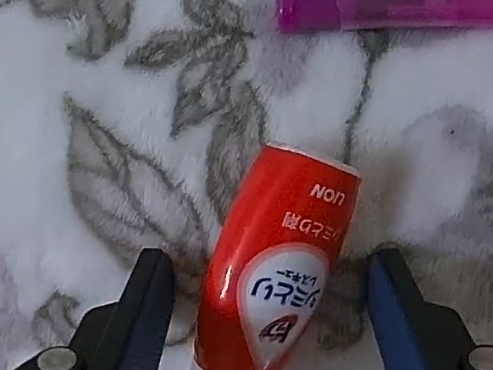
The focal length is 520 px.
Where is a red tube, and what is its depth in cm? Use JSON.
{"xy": [273, 294], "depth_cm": 10.3}
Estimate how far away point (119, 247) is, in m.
0.126
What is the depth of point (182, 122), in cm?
13.1
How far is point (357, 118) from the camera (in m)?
0.130
